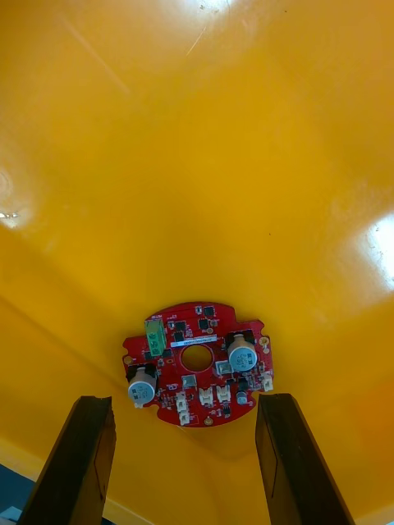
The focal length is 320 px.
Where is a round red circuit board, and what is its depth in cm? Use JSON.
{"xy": [198, 362], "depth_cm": 20.2}
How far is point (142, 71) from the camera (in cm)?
13.8
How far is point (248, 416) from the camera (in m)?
0.232
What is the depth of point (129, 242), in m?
0.172
